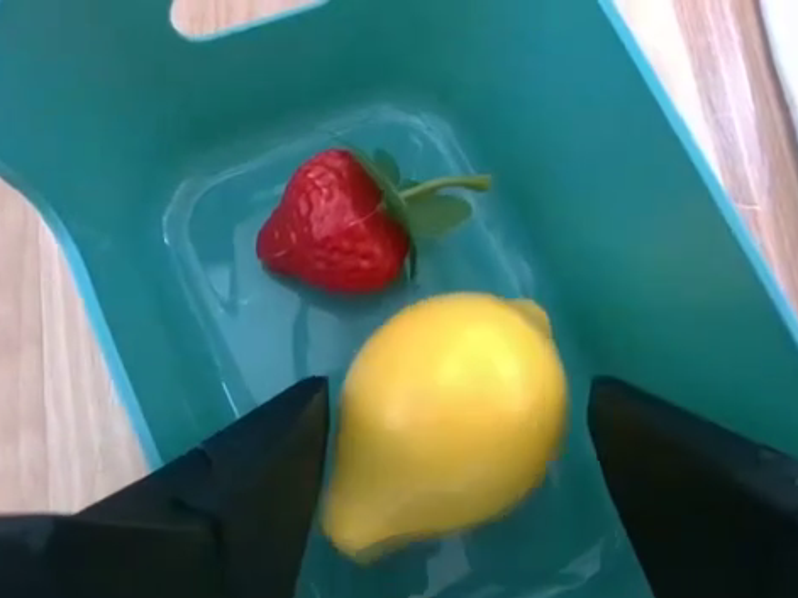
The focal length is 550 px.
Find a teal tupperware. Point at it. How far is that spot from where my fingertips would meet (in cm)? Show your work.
Where the fingertips would meet: at (465, 406), depth ≈ 11.0 cm
Teal tupperware: at (90, 204), depth ≈ 10.3 cm
Forward = object depth - fingertip depth = 10.3 - 11.0 = -0.7 cm
Right of the fingertips ≈ -7.1 cm
Down from the fingertips ≈ -3.9 cm
Distance = √(forward² + right² + down²) = √((-0.7)² + (-7.1)² + (-3.9)²) = 8.1 cm
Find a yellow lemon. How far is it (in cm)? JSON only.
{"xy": [453, 415], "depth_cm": 9.3}
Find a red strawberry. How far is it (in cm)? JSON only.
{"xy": [334, 222], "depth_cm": 11.5}
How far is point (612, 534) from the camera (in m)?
0.129
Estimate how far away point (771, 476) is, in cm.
6.6
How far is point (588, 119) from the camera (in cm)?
10.4
